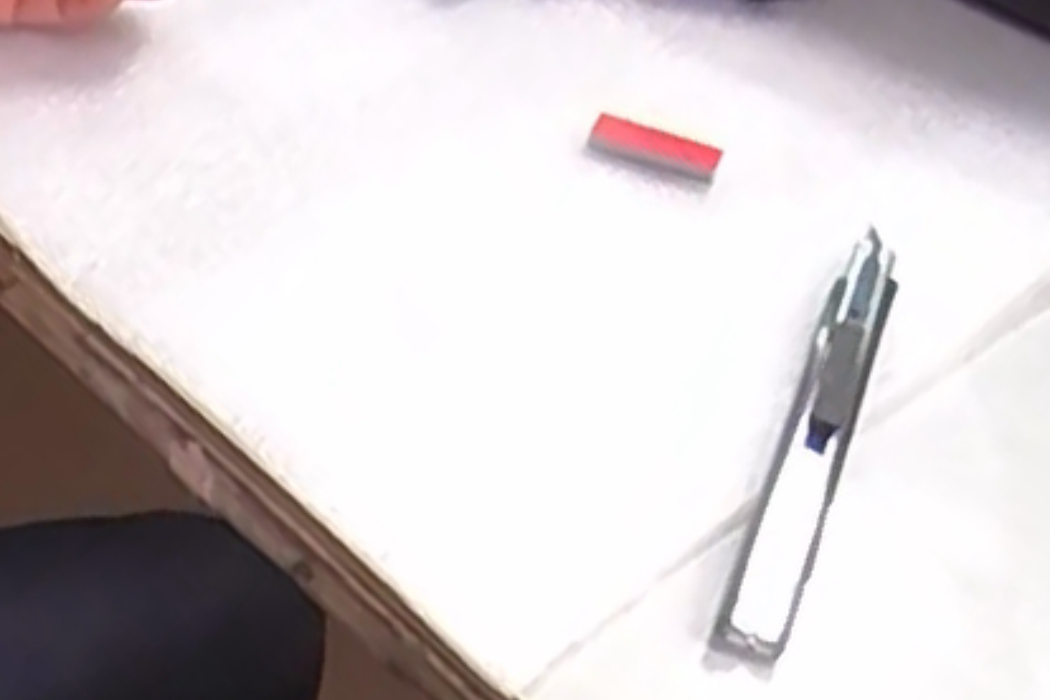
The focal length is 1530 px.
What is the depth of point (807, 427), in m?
0.347
